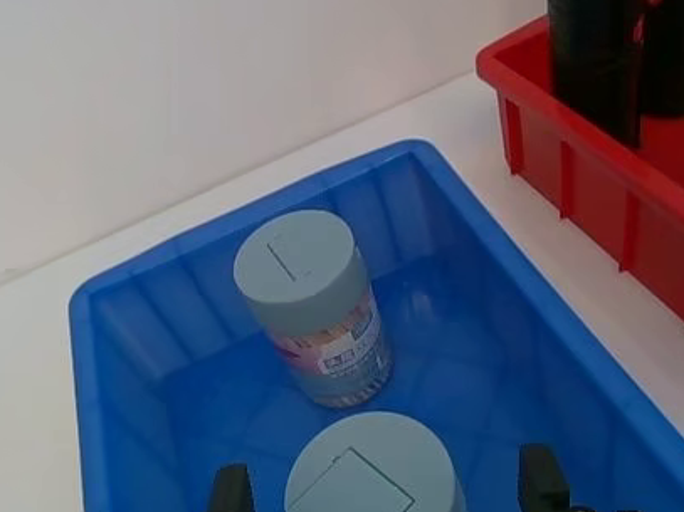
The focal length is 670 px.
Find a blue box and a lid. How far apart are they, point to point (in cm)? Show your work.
Blue box: pixel (184, 386), depth ≈ 31.8 cm
Lid: pixel (299, 269), depth ≈ 23.9 cm
Difference in the image plane ≈ 8.5 cm
Depth difference = 31.8 - 23.9 = 7.9 cm
Total distance = sqrt(difference in the image plane^2 + depth difference^2) = sqrt(8.5^2 + 7.9^2) = 11.6 cm
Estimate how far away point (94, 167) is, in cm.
39.1
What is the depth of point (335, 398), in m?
0.279
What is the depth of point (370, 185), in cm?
30.0
